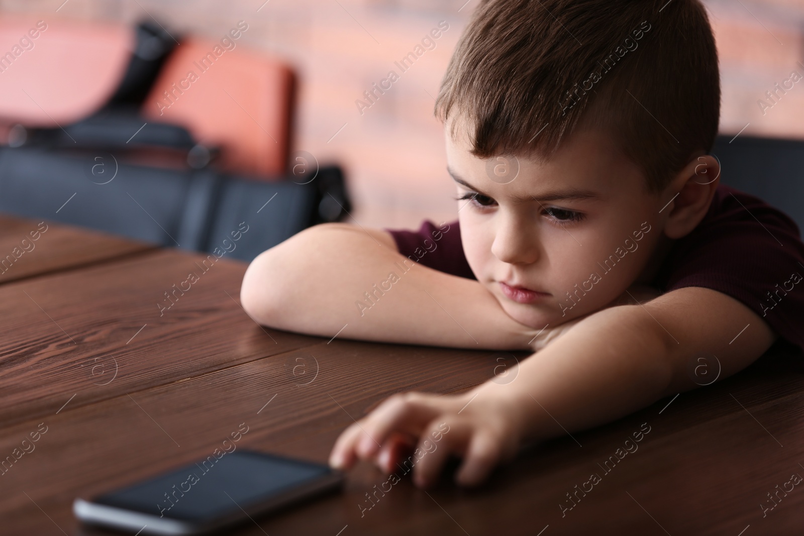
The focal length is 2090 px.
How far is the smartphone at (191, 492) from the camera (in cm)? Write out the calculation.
Opposite edges: (74, 513), (342, 475)
Physical span across the line of sight ≈ 13.6 cm
Span in pixels = √((342 - 74)² + (513 - 475)²) = 271 px
Distance = focal length · physical span / span in pixels = 2090 · 13.6 / 271 = 104.9 cm
